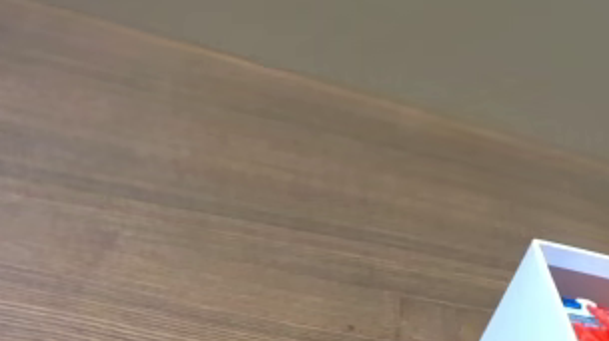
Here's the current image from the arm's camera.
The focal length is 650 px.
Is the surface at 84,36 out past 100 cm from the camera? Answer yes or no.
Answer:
No
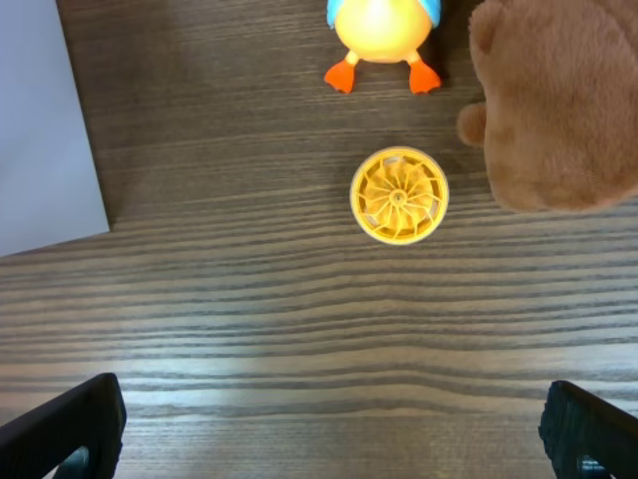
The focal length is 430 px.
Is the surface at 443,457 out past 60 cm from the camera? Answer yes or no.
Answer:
No
